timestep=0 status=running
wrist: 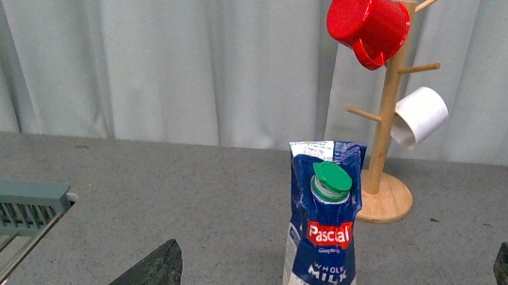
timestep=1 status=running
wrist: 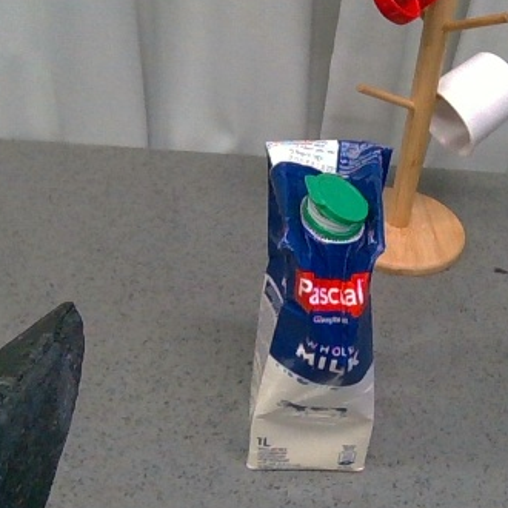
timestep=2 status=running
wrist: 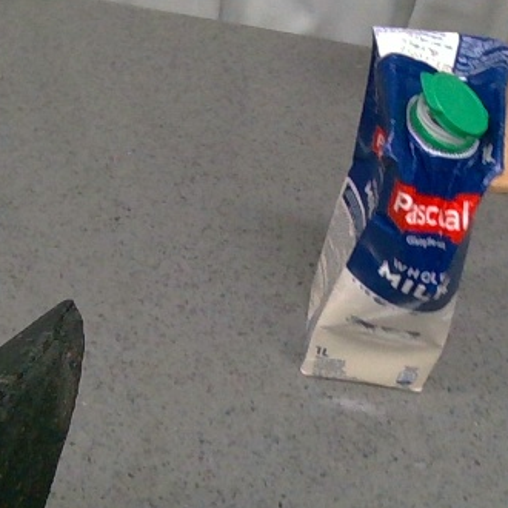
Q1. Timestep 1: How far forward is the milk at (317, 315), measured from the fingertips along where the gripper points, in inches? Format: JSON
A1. {"answer_in": 6}

